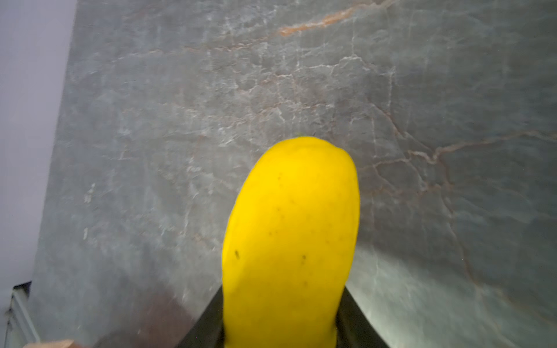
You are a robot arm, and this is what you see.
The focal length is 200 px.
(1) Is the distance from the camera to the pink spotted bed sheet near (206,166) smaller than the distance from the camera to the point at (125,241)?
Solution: Pink spotted bed sheet not found
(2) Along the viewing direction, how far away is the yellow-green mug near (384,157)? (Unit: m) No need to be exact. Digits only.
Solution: Not found
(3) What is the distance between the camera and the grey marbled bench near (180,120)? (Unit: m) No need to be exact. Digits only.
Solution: 0.20
